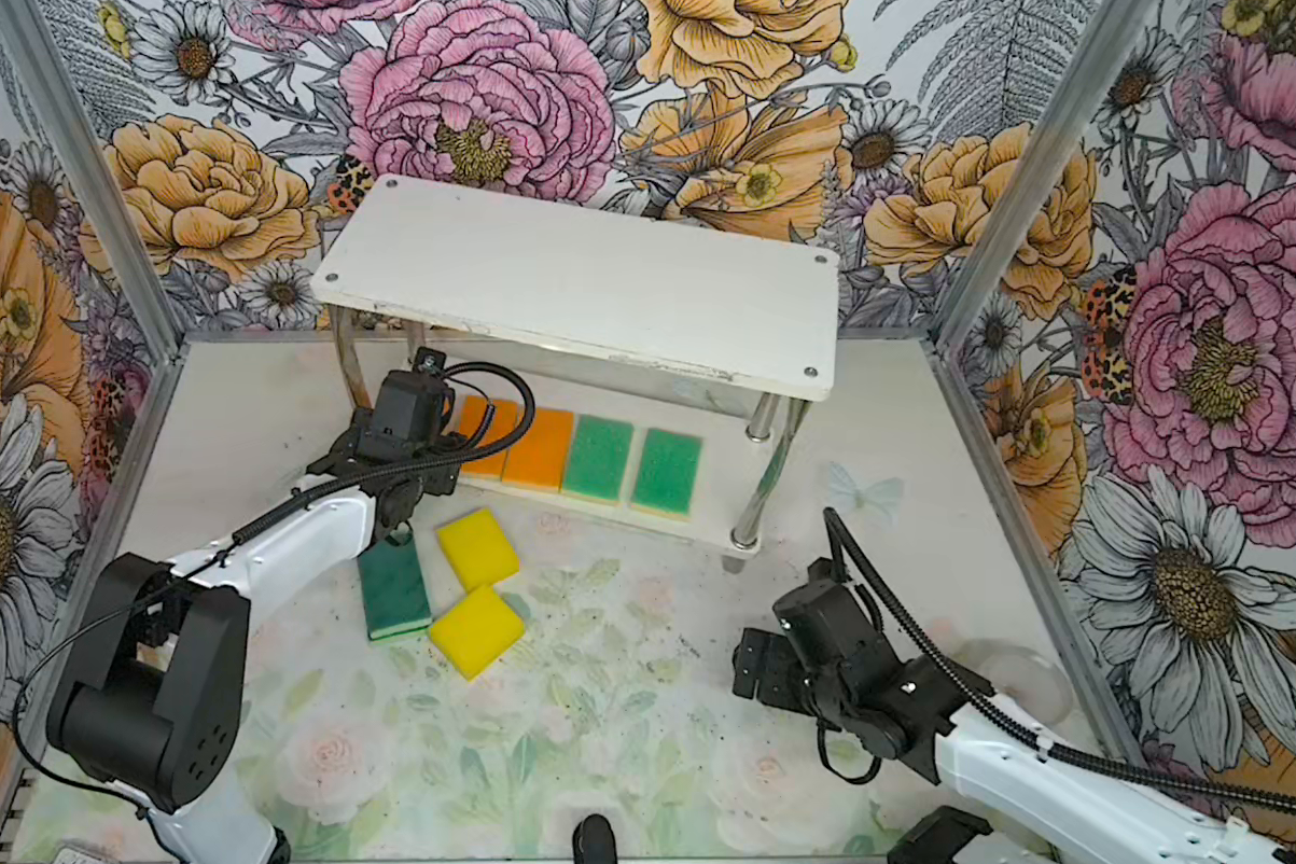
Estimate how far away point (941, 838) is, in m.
0.671
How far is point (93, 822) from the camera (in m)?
0.809
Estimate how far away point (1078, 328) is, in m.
1.004
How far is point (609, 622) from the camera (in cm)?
94.6
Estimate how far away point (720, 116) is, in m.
1.021
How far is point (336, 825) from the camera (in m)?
0.804
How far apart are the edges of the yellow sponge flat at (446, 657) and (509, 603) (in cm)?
9.2
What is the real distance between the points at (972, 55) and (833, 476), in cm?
53.5
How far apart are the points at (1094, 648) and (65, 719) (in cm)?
106.7
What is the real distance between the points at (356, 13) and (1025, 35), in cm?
77.1
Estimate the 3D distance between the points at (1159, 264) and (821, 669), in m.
0.602
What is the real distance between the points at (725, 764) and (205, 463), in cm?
74.9
